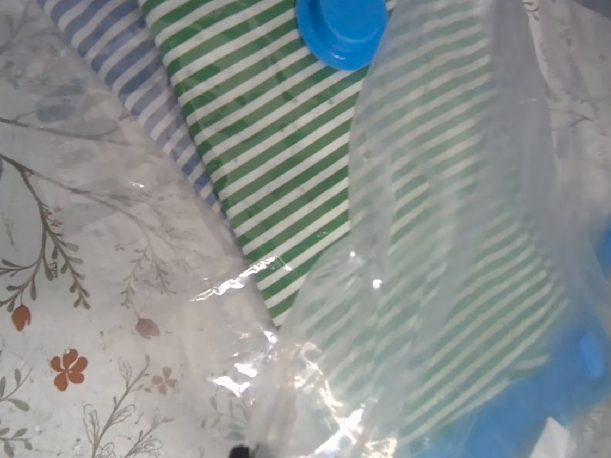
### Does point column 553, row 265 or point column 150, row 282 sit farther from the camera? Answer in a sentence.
Between point column 553, row 265 and point column 150, row 282, the object deeper in the scene is point column 553, row 265.

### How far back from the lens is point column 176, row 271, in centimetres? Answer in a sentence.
The estimated depth of point column 176, row 271 from the camera is 18.4 centimetres.

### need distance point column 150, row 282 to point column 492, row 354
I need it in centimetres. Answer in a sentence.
As the crow flies, point column 150, row 282 to point column 492, row 354 is 21.9 centimetres.

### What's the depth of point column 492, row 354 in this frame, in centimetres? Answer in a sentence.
The estimated depth of point column 492, row 354 from the camera is 25.4 centimetres.

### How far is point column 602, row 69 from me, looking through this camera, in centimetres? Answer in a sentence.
The depth of point column 602, row 69 is 38.5 centimetres.

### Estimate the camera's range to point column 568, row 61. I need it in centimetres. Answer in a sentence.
Seen from the camera, point column 568, row 61 lies at a depth of 36.5 centimetres.

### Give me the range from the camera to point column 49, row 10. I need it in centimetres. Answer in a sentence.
From the lens, point column 49, row 10 is about 17.7 centimetres away.

